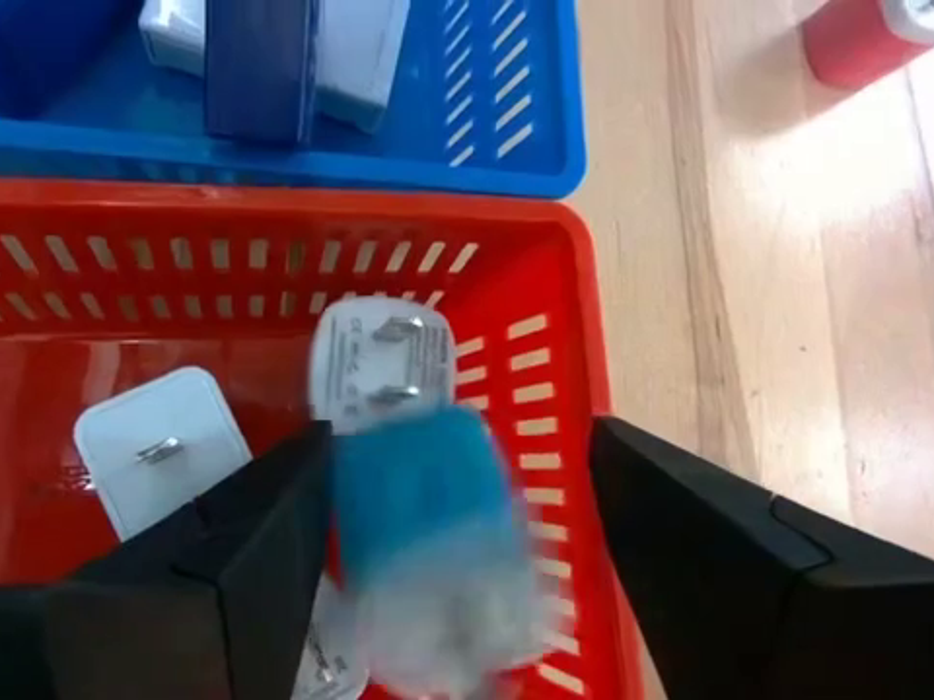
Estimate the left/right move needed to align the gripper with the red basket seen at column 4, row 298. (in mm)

96 to the left

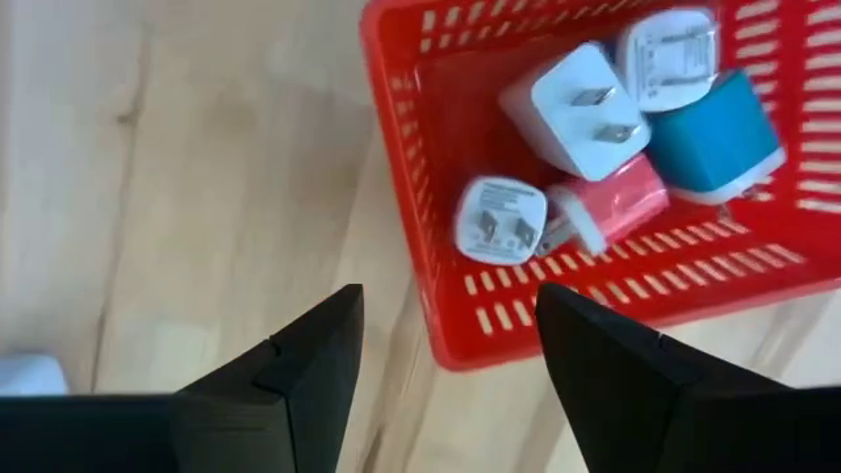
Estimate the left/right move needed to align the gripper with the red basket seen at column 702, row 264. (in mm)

96 to the right

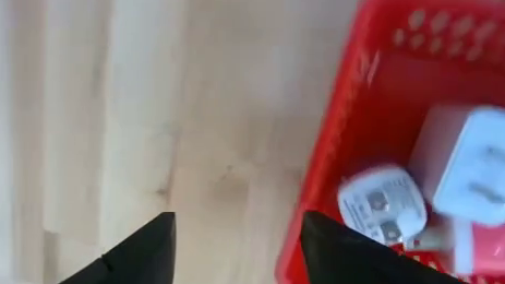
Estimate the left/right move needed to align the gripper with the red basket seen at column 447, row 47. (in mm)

81 to the right

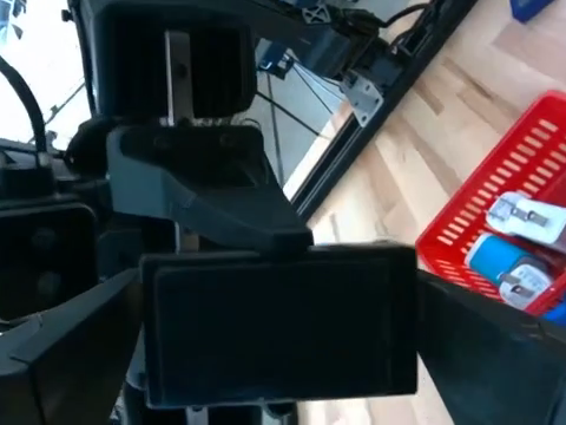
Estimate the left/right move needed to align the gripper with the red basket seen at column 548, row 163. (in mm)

227 to the right

